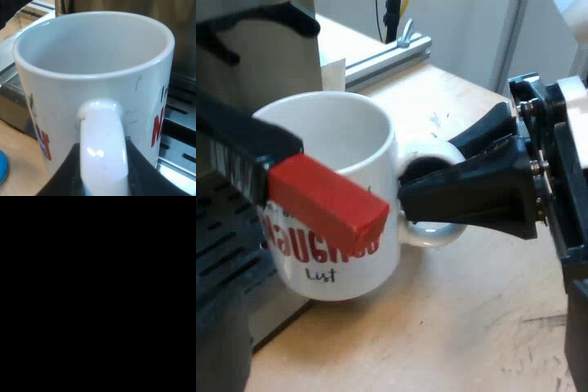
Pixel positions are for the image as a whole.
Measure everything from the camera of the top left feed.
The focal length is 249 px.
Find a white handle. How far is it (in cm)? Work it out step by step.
Location: (102, 151)
Edge pixels: (80, 149), (125, 147)
Size in the image = sqrt((125 - 80)**2 + (149 - 147)**2) = 45 px
True size ~ 1.7 cm
Depth = focal length * true size / size in the image = 249 * 1.7 / 45 = 9.4 cm
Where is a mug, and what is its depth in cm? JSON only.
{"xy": [65, 102], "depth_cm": 10.8}
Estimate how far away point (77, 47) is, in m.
0.168
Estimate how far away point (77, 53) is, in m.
0.170
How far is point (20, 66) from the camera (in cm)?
11.8
